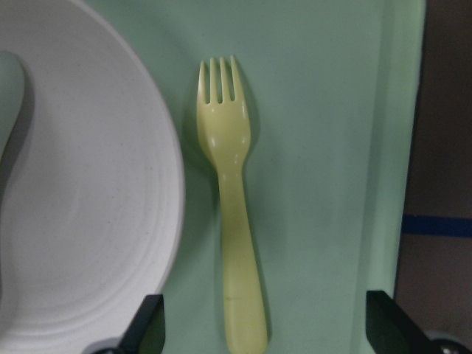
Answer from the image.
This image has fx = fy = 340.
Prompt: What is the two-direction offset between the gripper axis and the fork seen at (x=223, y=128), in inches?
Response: 0.7 to the left and 3.2 up

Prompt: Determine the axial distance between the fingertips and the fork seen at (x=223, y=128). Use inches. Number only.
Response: 0.6

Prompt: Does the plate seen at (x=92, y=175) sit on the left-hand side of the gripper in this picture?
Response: Yep.

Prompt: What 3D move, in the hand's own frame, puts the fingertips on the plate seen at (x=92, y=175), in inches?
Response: 3.4 to the left, 2.3 up and 0.8 forward

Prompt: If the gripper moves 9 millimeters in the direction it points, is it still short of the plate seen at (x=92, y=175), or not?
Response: Yep.

